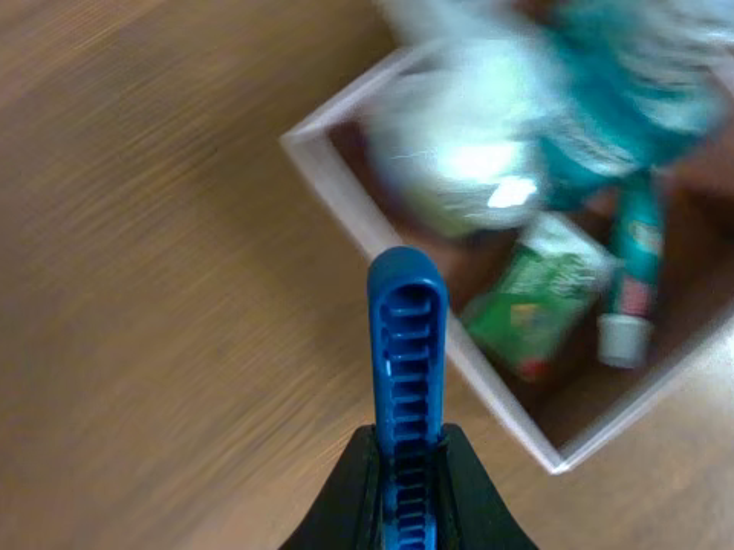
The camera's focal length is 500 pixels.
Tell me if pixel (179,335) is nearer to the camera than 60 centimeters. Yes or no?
Yes

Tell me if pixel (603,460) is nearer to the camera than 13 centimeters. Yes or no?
No

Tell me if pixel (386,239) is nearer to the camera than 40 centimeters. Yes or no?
Yes

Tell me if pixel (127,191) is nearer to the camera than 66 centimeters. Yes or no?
Yes

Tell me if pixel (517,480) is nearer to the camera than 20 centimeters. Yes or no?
No

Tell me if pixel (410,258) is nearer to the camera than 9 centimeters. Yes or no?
Yes

